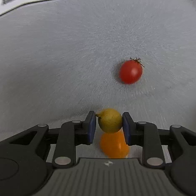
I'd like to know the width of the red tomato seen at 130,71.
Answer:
30 mm
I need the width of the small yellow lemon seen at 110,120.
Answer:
21 mm
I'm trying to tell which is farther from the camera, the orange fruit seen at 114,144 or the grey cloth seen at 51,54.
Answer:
The grey cloth
